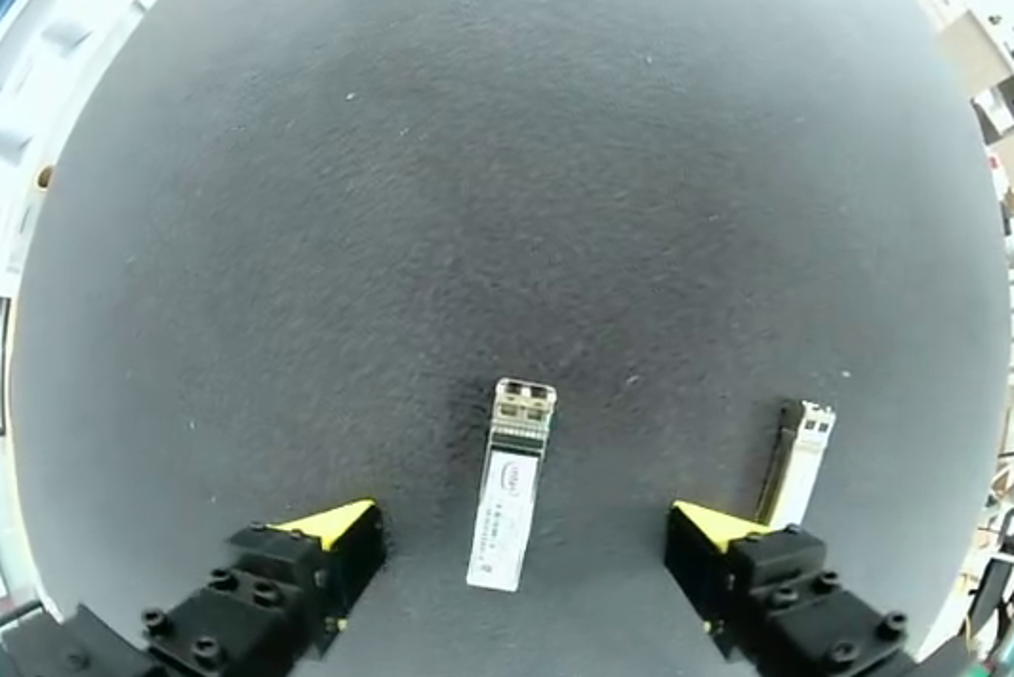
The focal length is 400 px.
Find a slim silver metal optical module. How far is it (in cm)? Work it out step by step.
Position in the image: (525, 405)
Opposite edges: (483, 481), (534, 489)
Span in pixels = sqrt((534 - 483)**2 + (489 - 481)**2) = 52 px
True span ~ 1.2 cm
Depth = focal length * true span / span in pixels = 400 * 1.2 / 52 = 9.2 cm
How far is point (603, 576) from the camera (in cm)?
9.9
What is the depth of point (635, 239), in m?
0.102
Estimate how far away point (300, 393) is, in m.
0.098
